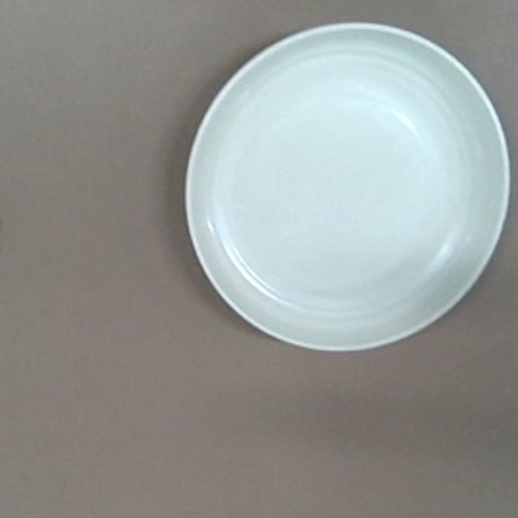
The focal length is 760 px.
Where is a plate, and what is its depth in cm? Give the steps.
Location: (347, 180)
Edges: (348, 24), (348, 349)
Size in the image = 349 - 24 = 325 px
Real size ≈ 19.8 cm
Distance = focal length × real size / size in the image = 760 × 19.8 / 325 = 46.3 cm
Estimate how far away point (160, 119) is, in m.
0.466
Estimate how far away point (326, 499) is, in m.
0.562
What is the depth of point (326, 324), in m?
0.500
